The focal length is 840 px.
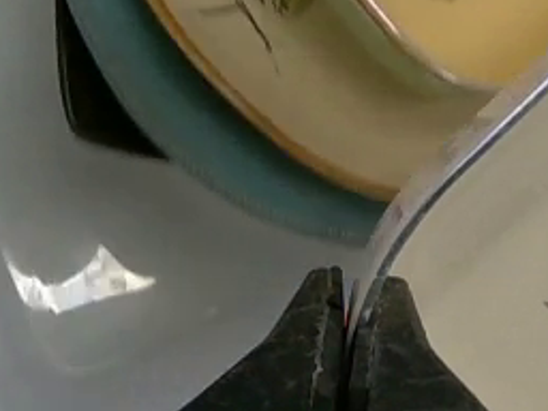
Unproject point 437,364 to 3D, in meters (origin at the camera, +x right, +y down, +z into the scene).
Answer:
(0.020, 0.019, 0.099)

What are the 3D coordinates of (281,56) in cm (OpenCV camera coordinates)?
(0.3, -5.1, 28.9)

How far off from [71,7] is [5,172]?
94 millimetres

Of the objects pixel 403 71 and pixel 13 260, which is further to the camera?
pixel 13 260

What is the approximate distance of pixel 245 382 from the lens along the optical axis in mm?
96

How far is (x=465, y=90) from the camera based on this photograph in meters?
0.283

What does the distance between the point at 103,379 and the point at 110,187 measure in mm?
75

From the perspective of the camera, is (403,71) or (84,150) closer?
(403,71)

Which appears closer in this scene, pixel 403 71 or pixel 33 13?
pixel 403 71

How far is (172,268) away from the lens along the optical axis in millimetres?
350

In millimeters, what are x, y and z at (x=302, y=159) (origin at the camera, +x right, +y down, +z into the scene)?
(10, -15, 268)

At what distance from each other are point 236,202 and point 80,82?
2.41 inches

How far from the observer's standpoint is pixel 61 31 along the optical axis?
274 mm

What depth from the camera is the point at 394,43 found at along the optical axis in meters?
0.271

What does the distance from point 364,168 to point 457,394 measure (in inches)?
7.57

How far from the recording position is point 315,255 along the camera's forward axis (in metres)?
0.369

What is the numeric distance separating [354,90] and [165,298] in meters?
0.118

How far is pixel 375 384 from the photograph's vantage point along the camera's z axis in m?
0.093

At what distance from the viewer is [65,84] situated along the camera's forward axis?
274 millimetres

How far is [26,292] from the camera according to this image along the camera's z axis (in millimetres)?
332

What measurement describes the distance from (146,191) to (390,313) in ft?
0.799
